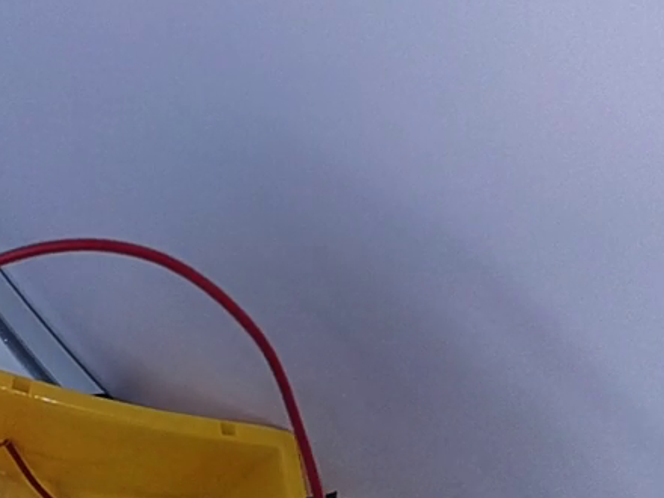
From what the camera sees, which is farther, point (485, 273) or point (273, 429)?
point (273, 429)

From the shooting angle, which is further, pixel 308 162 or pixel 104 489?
pixel 104 489

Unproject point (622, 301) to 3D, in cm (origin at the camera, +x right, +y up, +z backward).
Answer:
(9.7, -1.7, -15.3)

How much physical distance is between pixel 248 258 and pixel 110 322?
0.108 meters

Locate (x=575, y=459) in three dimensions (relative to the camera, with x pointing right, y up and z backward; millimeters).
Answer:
(98, -83, -178)

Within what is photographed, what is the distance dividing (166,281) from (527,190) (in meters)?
0.163

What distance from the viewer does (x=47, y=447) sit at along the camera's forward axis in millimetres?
186

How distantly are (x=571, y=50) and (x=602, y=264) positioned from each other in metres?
0.068

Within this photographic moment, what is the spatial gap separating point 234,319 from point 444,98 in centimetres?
13.0

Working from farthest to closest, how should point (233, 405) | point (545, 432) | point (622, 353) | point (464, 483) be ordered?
point (233, 405), point (464, 483), point (545, 432), point (622, 353)

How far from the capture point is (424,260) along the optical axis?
178 millimetres

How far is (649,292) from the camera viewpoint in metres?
0.148

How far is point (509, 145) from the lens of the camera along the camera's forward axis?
15.3 cm

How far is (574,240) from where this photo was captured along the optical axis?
0.505ft

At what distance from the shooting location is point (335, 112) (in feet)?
0.566

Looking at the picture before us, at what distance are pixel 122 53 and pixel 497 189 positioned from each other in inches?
6.43

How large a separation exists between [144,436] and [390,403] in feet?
0.338

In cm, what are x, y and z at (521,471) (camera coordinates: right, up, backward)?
(7.9, -9.1, -18.9)

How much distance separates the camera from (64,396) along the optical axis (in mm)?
176

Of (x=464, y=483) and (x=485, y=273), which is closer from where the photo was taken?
(x=485, y=273)

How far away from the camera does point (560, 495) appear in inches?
7.29

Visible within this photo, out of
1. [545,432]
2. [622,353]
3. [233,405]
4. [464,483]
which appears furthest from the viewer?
[233,405]

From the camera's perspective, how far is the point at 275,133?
18.5cm
